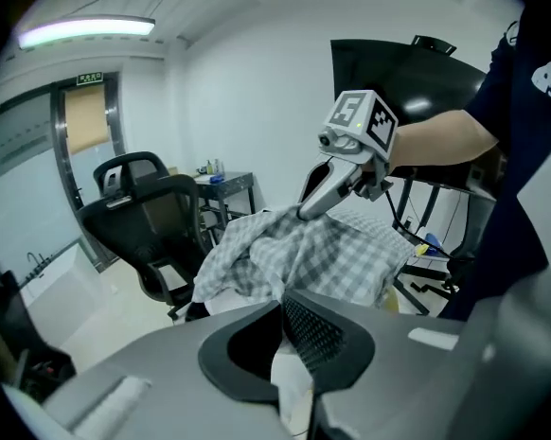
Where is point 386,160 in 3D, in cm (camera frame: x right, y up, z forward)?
(14.3, 7.8, 14.8)

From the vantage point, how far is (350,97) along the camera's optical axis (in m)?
0.14

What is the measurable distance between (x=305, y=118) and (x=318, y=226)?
1.23 meters

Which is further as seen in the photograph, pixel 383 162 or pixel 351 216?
pixel 351 216

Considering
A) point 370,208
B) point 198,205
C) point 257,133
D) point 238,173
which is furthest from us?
point 238,173

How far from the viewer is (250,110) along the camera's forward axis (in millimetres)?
1204

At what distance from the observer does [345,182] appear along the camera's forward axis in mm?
168

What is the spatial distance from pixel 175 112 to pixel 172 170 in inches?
33.19

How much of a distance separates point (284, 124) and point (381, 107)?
4.080ft

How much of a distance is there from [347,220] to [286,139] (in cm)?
110.2

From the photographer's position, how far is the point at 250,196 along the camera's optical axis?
63.08 inches

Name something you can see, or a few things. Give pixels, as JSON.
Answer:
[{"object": "cloth", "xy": [306, 255]}]

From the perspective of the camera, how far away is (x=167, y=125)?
1.60 meters

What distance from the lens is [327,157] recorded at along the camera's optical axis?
0.663 ft

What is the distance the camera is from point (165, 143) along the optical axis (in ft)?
5.53

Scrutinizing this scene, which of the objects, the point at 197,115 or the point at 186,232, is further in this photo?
the point at 197,115

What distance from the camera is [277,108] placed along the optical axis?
3.589ft

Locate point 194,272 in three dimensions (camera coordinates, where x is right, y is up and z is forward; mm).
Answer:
(-431, -279, 679)
